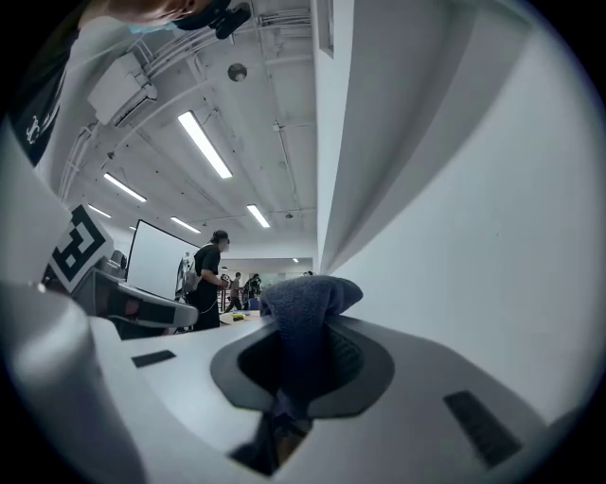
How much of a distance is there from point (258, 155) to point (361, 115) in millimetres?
2677

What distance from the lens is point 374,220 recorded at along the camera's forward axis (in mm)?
519

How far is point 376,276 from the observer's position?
0.531 metres

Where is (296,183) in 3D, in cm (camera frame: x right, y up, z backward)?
(-19.8, 123.8, -289.3)

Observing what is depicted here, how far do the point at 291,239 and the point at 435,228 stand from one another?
4.825 metres

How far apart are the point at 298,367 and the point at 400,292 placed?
0.388m

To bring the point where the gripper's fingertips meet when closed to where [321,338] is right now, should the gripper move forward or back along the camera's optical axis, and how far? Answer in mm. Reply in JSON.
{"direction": "back", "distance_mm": 22}

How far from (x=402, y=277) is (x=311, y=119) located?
2.153 m

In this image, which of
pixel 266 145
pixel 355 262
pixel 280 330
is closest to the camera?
pixel 280 330

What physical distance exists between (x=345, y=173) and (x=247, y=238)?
5097 millimetres

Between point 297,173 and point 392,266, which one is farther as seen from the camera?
point 297,173

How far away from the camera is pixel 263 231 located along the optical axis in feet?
16.612

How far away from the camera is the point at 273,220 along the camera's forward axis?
4.506 m

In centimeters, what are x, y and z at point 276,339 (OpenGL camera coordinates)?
(-1.9, -6.3, -8.0)

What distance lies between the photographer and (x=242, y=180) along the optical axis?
2.899 m

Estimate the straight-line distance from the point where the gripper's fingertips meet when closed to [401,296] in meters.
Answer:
0.372

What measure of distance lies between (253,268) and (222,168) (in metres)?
3.730

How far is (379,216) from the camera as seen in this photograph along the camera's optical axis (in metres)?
0.477

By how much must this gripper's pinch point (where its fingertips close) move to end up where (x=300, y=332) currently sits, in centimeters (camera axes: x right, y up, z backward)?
(0.3, -0.5, 2.3)

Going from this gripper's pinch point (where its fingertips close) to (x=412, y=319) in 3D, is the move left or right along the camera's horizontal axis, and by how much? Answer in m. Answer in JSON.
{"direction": "right", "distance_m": 0.272}

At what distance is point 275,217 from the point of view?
171.67 inches

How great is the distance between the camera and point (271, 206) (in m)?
3.932

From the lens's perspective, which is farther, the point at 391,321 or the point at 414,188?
the point at 391,321

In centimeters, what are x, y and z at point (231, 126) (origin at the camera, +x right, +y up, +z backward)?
(-116.8, 182.0, -172.4)

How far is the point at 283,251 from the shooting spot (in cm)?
490.1

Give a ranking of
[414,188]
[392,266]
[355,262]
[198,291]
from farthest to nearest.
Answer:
[198,291], [355,262], [392,266], [414,188]

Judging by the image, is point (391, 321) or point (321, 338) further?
point (391, 321)
